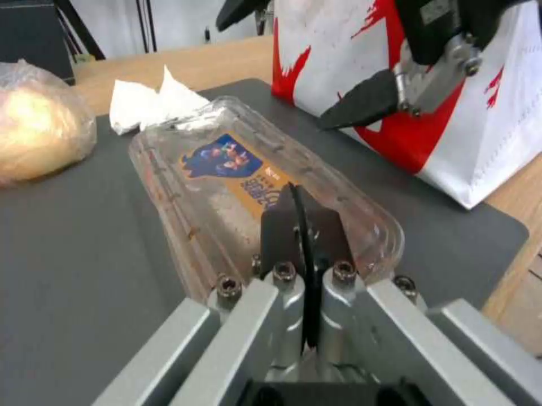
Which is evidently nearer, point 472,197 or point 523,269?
point 523,269

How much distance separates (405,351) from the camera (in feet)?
0.221

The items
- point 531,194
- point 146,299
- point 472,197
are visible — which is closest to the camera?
point 146,299

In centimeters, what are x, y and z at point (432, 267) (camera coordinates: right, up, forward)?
(11.0, -3.2, 18.5)

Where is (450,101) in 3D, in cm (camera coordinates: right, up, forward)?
(13.4, 5.8, 20.2)

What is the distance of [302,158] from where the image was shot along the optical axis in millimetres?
281

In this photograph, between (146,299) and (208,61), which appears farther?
(208,61)

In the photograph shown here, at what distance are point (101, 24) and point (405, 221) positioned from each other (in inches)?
120.54

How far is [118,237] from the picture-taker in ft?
0.654

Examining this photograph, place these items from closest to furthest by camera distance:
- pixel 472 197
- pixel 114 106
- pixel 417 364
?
pixel 417 364 → pixel 472 197 → pixel 114 106

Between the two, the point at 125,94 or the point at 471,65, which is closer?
the point at 471,65

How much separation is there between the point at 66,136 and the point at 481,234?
1.180 feet

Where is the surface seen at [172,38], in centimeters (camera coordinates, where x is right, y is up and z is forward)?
(-105.4, 134.8, 293.4)

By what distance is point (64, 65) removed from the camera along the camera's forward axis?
42.9cm

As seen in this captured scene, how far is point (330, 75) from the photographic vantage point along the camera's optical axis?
0.278 m

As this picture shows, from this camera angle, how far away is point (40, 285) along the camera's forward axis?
0.556ft

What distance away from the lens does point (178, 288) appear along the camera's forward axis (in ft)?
0.560

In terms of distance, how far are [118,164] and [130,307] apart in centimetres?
14.6

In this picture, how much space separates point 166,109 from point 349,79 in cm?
19.8

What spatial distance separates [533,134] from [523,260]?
3.90 inches

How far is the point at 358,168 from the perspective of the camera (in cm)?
27.1

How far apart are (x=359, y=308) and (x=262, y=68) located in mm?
500

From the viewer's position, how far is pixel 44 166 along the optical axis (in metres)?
0.240
